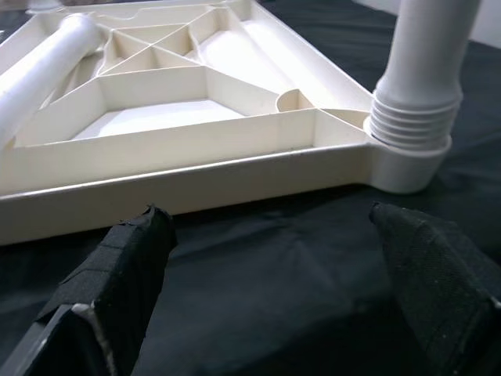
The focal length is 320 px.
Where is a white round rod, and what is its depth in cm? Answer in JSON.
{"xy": [418, 95], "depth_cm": 16.9}
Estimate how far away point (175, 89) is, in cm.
27.7
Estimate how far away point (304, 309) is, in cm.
14.3
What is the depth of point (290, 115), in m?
0.218
